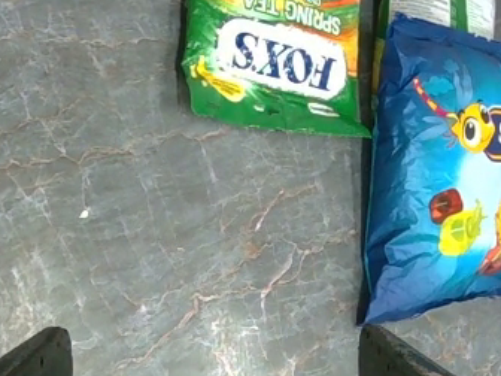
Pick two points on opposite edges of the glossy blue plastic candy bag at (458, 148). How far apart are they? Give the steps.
Actual size ≈ 18.6 cm
Opposite edges: (453, 302), (463, 34)
Size in the image = √((463 - 453)² + (302 - 34)²) = 268 px
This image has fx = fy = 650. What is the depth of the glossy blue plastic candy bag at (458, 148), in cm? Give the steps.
Depth = focal length × actual size / size in the image = 650 × 18.6 / 268 = 45.1 cm
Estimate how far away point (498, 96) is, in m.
0.442
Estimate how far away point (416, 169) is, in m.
0.408
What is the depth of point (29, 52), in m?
0.303
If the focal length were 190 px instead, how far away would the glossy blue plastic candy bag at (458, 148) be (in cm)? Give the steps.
Depth = focal length × actual size / size in the image = 190 × 18.6 / 268 = 13.2 cm
